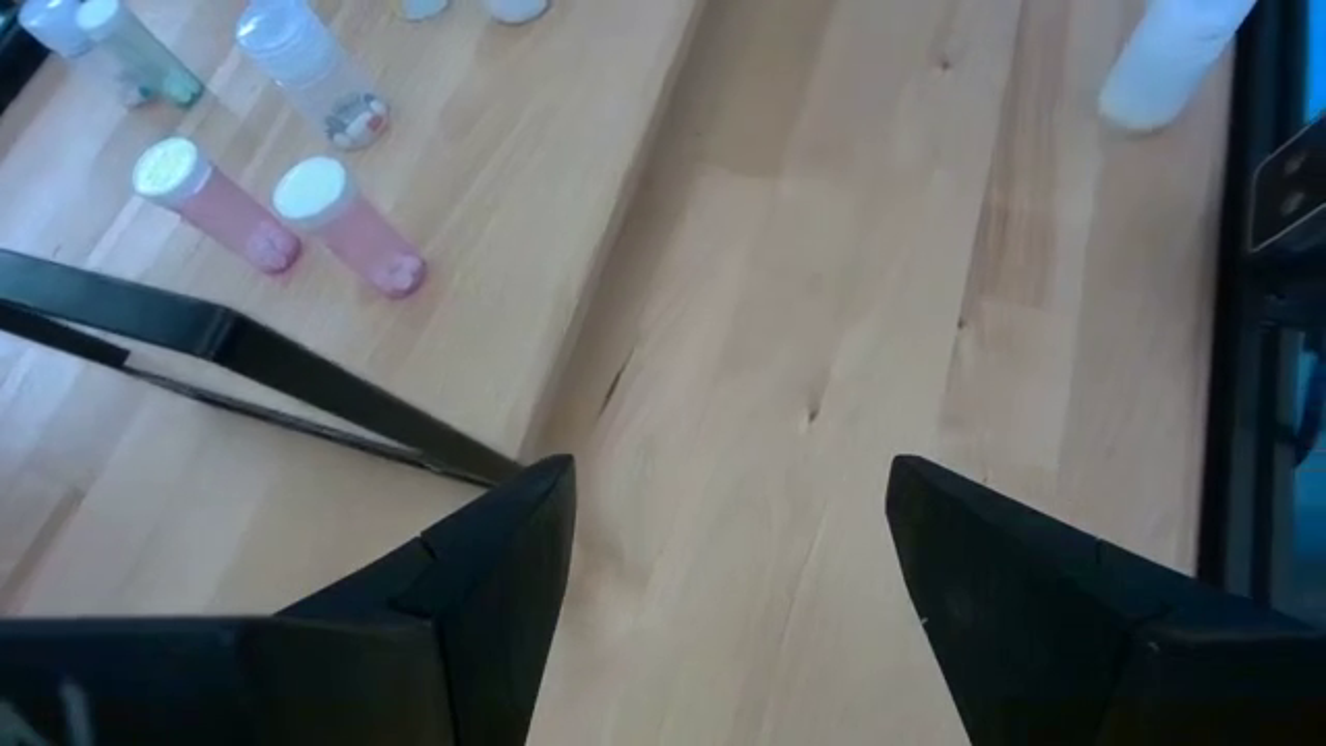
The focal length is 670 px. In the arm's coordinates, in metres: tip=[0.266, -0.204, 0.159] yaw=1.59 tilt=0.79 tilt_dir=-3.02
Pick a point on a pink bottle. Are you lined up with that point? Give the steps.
Pink bottle: pixel (181, 183)
Going straight down, the gripper lands at: (741, 608)
Gap right in the picture ≈ -0.200 m
Gap up in the picture ≈ 0.142 m
Picture right, in the arm's axes = (cos(yaw), sin(yaw)) = (cos(1.59), sin(1.59)) = (-0.019, 1.000)
Picture up, in the arm's axes = (-sin(yaw), cos(yaw)) = (-1.000, -0.019)
Move = gap right × picture right + gap up × picture up = -0.200 × (-0.019, 1.000) + 0.142 × (-1.000, -0.019) = (-0.138, -0.203) m
Goal = tip + move = (0.266, -0.204) + (-0.138, -0.203) = (0.128, -0.407) m
Length of the move = √((-0.138)² + (-0.203)²) = 0.245 m
Lined up (within 0.02 m)? 0.245 ≥ 0.02, so no
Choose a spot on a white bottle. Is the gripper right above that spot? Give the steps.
White bottle: pixel (286, 42)
Going straight down, the gripper lands at: (741, 608)
Gap right in the picture ≈ -0.174 m
Gap up in the picture ≈ 0.211 m
Picture right, in the arm's axes = (cos(yaw), sin(yaw)) = (cos(1.59), sin(1.59)) = (-0.019, 1.000)
Picture up, in the arm's axes = (-sin(yaw), cos(yaw)) = (-1.000, -0.019)
Move = gap right × picture right + gap up × picture up = -0.174 × (-0.019, 1.000) + 0.211 × (-1.000, -0.019) = (-0.208, -0.178) m
Goal = tip + move = (0.266, -0.204) + (-0.208, -0.178) = (0.058, -0.382) m
Length of the move = √((-0.208)² + (-0.178)²) = 0.274 m
Lined up (within 0.02 m)? 0.274 ≥ 0.02, so no
